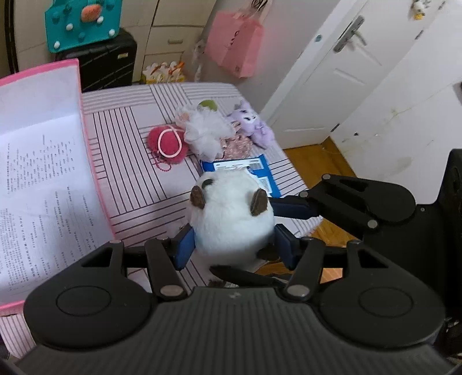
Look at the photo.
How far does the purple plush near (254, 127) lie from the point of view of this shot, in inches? 15.6 inches
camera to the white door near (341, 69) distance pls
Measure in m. 0.880 meters
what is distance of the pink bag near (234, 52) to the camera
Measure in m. 0.843 meters
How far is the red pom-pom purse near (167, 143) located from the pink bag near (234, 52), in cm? 75.5 centimeters
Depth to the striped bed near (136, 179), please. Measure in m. 0.278 meters
